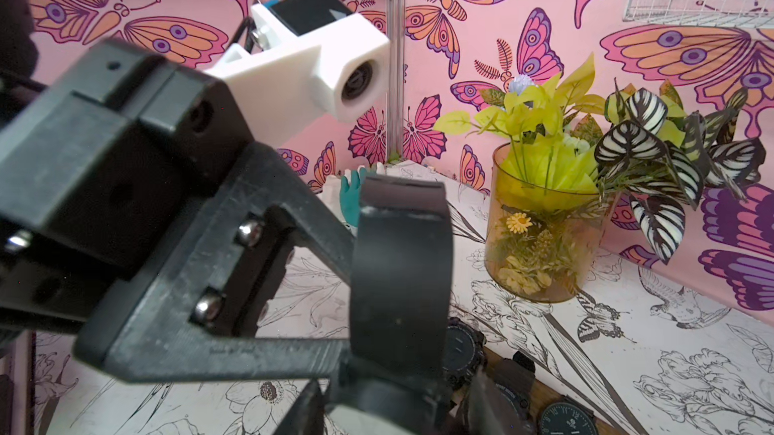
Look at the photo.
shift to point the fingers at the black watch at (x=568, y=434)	120 millimetres to the right / 155 millimetres down
